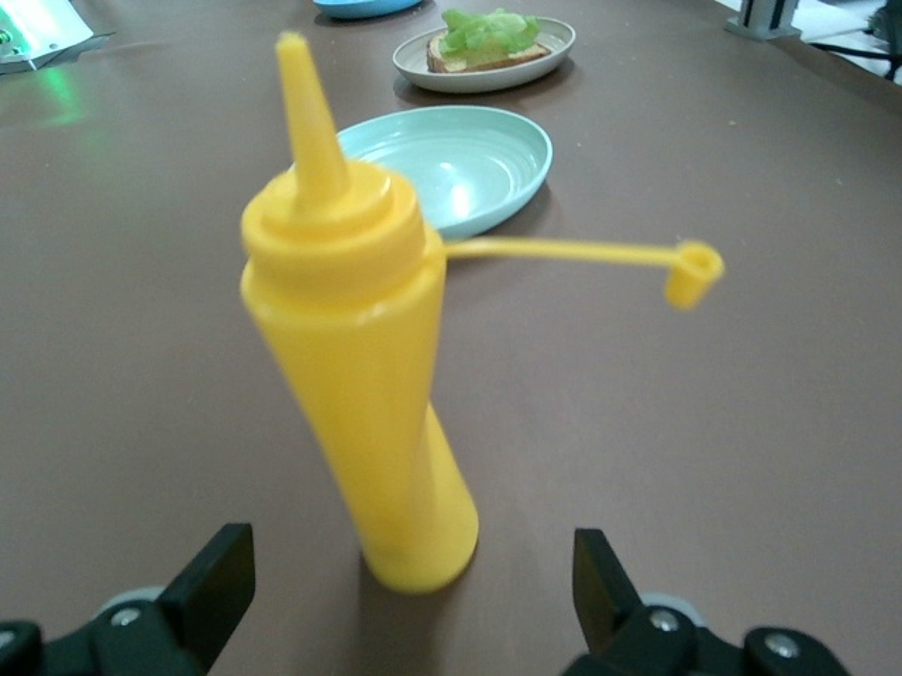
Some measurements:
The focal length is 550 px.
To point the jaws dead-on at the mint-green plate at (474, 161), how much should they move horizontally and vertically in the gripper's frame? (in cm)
2.9 centimeters to the right, 16.9 centimeters up
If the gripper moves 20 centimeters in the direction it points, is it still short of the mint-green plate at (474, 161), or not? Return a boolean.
true
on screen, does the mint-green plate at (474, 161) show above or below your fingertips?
above
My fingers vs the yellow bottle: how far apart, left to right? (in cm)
1.0 centimeters to the left
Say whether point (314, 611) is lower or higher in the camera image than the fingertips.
lower
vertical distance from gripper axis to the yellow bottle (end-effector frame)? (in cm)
7.8 centimeters up
